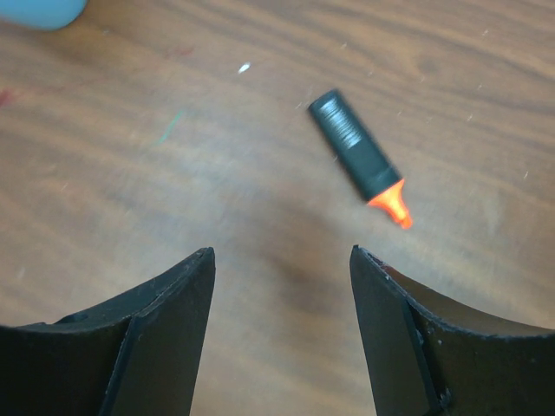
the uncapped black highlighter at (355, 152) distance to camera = 215 millimetres
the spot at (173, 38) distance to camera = 235 millimetres
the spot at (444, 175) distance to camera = 226 millimetres
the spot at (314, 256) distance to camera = 231 millimetres
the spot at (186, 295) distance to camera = 104 millimetres
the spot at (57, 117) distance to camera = 240 millimetres
